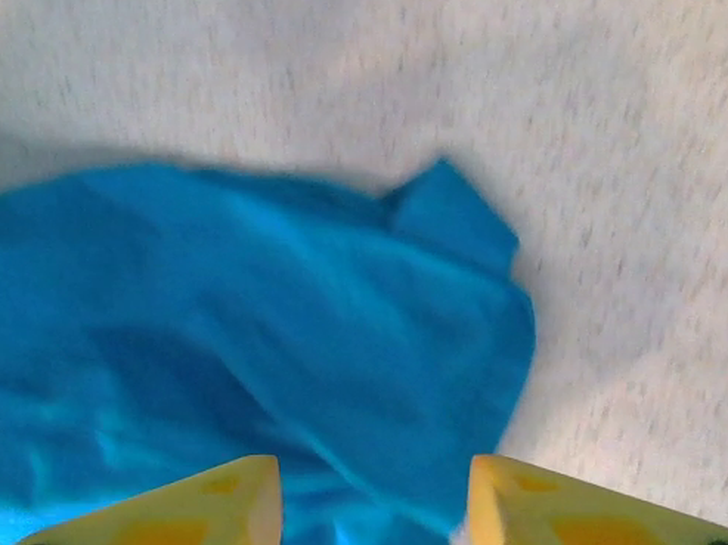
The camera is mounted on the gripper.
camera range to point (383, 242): 30.2 centimeters
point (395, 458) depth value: 28.0 centimeters
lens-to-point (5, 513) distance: 30.3 centimeters
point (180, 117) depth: 38.3 centimeters
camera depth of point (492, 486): 7.8 centimeters
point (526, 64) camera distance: 32.7 centimeters
